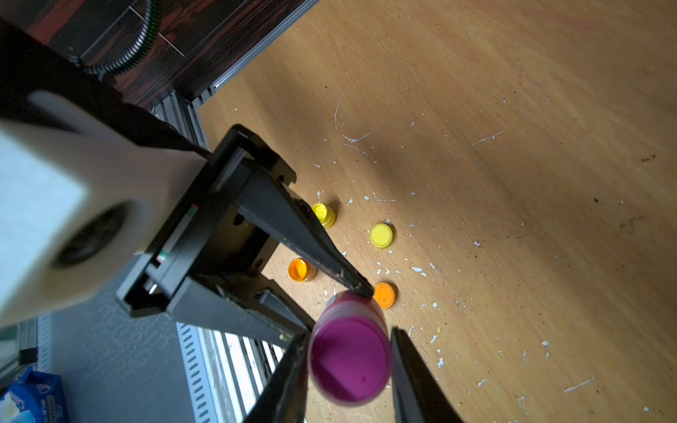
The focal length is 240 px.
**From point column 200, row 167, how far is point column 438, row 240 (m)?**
0.290 meters.

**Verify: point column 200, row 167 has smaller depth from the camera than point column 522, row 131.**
Yep.

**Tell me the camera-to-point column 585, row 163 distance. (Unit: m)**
0.285 meters.

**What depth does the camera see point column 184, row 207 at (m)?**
0.116 meters.

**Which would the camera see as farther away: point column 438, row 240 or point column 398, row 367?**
Point column 438, row 240.

